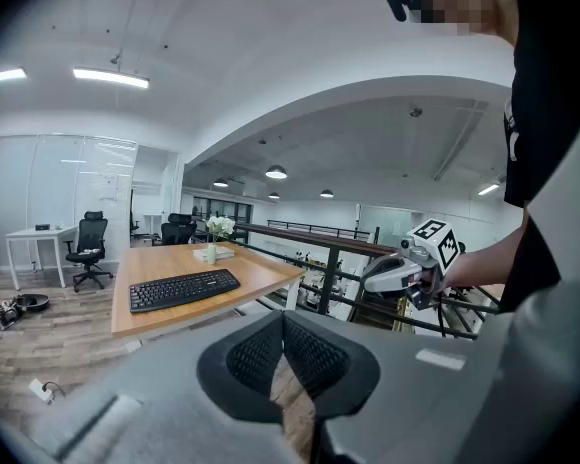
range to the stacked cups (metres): no stacked cups in view
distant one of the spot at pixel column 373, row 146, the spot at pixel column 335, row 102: spot at pixel column 373, row 146
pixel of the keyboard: column 183, row 289
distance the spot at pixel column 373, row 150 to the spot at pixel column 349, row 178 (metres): 2.00
